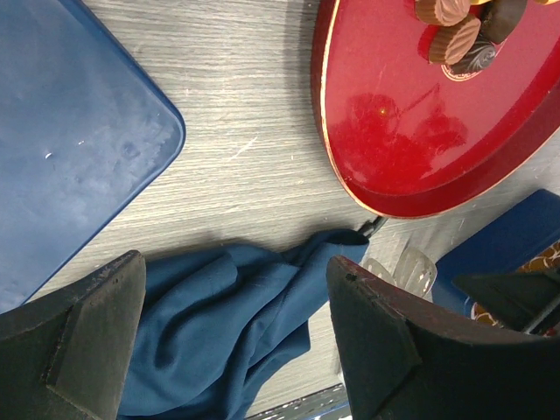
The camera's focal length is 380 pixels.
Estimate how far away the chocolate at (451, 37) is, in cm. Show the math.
Actual span ≈ 2.6 cm
Endpoints: (439, 29), (469, 49)
Span in the image = √((469 − 439)² + (49 − 29)²) = 36 px
Distance from the camera = focal length × actual span / span in the image = 380 × 2.6 / 36 = 27.4 cm
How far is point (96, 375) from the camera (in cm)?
9.8
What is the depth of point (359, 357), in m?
0.107
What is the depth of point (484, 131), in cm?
35.0
